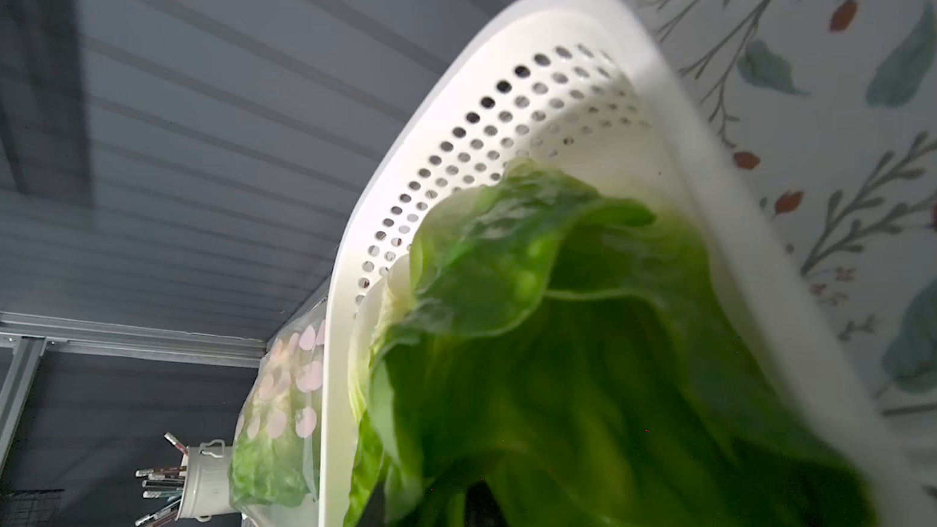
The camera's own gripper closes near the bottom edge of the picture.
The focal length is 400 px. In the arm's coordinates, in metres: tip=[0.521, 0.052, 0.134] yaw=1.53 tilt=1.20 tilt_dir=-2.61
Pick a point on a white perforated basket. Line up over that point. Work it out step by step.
White perforated basket: at (499, 68)
Going straight down, the gripper lands at: (676, 492)
Gap right in the image ≈ 0.000 m
Gap up in the image ≈ 0.159 m
Image right, in the arm's axes = (cos(yaw), sin(yaw)) = (cos(1.53), sin(1.53)) = (0.041, 0.999)
Image up, in the arm's axes = (-sin(yaw), cos(yaw)) = (-0.999, 0.041)
Move = gap right * image right + gap up * image up = 0.000 * (0.041, 0.999) + 0.159 * (-0.999, 0.041) = (-0.159, 0.007) m
Target = tip + move = (0.521, 0.052) + (-0.159, 0.007) = (0.362, 0.059) m
Length of the move = sqrt((-0.159)^2 + 0.007^2) = 0.159 m
Lined up before moving (within 0.02 m)? 0.159 >= 0.02, so no
